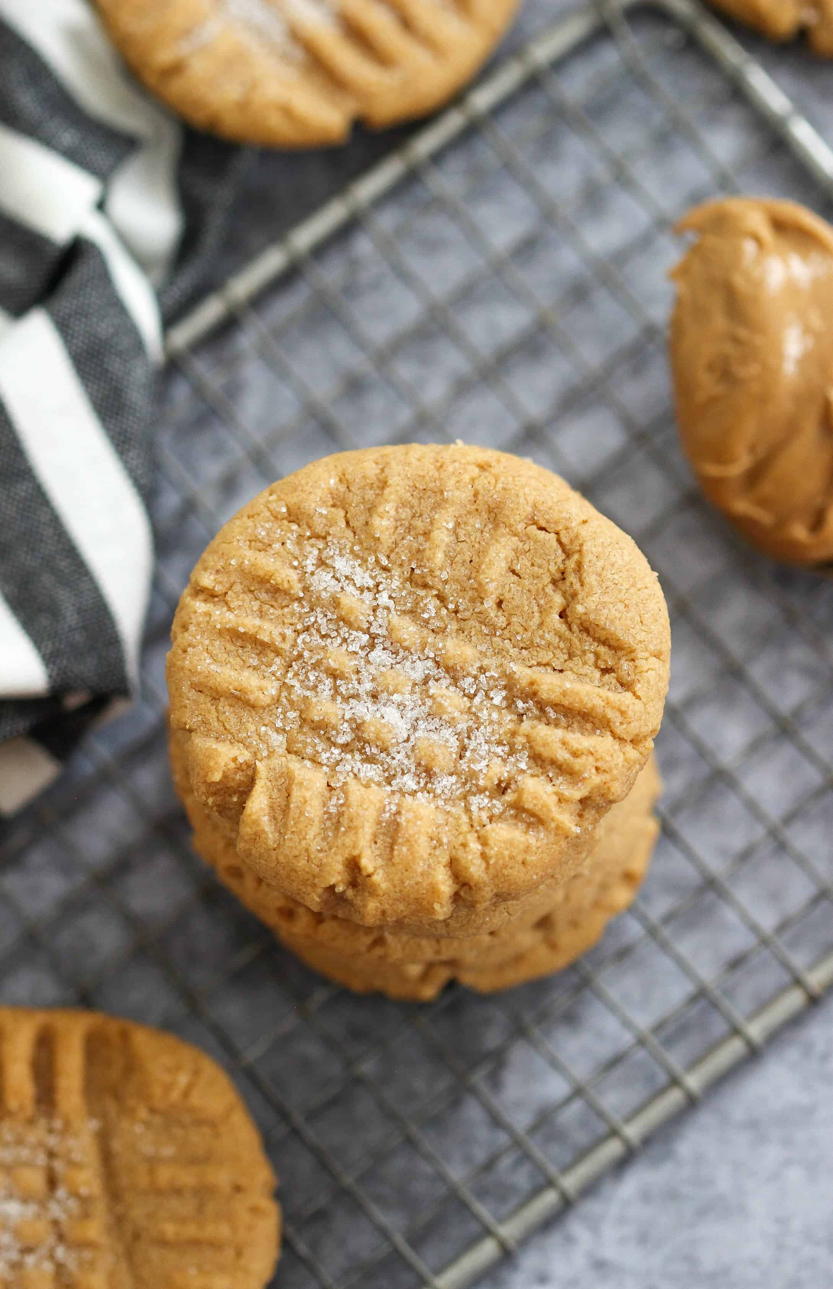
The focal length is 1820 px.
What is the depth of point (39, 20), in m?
0.30
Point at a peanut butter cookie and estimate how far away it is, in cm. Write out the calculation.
Position in the image: (415, 681)
Edge pixels: (191, 785), (651, 572)
Apparent span = sqrt((651 - 191)^2 + (785 - 572)^2) = 507 px
Physical span: about 6.6 cm
Distance = focal length * physical span / apparent span = 1820 * 6.6 / 507 = 23.7 cm
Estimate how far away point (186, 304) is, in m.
0.31
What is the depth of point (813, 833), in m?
0.30
